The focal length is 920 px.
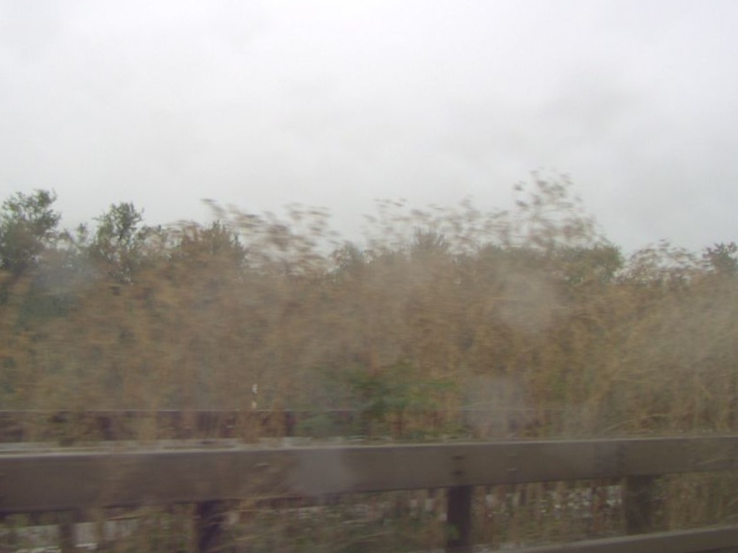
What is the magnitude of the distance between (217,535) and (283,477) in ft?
1.24

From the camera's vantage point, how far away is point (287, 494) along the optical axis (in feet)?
11.8

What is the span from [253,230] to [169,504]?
124 centimetres

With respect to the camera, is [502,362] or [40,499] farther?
[502,362]

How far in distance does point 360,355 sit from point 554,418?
1068 millimetres

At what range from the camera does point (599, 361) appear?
499cm

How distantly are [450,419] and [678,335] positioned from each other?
97.8 inches

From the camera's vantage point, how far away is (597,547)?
408 cm

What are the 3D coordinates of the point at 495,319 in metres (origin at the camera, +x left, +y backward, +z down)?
(-0.64, -5.03, 0.22)

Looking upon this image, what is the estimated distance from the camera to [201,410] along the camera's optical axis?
3.76 m

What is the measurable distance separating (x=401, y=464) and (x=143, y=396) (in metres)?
1.09

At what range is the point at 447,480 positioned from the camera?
13.1 ft

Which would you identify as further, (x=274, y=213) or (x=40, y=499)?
(x=274, y=213)

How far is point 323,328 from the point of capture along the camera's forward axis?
4.47 m

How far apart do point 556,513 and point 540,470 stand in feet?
2.55

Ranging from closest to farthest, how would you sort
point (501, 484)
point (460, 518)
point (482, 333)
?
point (460, 518), point (482, 333), point (501, 484)

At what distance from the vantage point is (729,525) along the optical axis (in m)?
4.96

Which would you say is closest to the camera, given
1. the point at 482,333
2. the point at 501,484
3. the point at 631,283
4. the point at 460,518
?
the point at 460,518

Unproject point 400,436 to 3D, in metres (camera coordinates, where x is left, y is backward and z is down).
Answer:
(-0.14, -4.25, 0.70)

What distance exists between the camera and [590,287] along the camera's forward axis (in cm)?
567

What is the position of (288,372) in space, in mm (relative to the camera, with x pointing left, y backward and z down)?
(360, -4059, 406)

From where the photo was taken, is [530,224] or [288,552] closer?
[288,552]

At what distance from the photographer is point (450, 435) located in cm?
426
